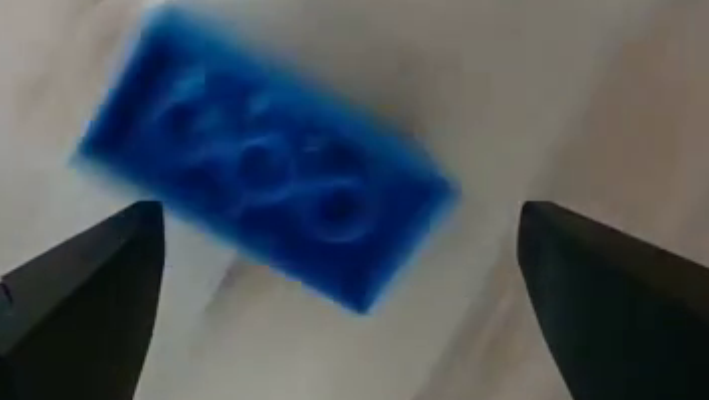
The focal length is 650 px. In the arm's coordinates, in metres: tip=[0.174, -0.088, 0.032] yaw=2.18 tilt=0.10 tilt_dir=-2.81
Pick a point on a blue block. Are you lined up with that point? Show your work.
Blue block: pixel (266, 159)
Going straight down, the gripper lands at: (326, 198)
Offset right in the image ~ -0.011 m
Offset up in the image ~ 0.008 m
Image right, in the arm's axes = (cos(yaw), sin(yaw)) = (cos(2.18), sin(2.18)) = (-0.572, 0.820)
Image up, in the arm's axes = (-sin(yaw), cos(yaw)) = (-0.820, -0.572)
Move = offset right * image right + offset up * image up = -0.011 * (-0.572, 0.820) + 0.008 * (-0.820, -0.572) = (0.000, -0.014) m
Target = tip + move = (0.174, -0.088) + (0.000, -0.014) = (0.174, -0.102) m
Distance to move = sqrt(0.000**2 + (-0.014)**2) = 0.014 m
Lined up (within 0.02 m)? 0.014 < 0.02, so yes
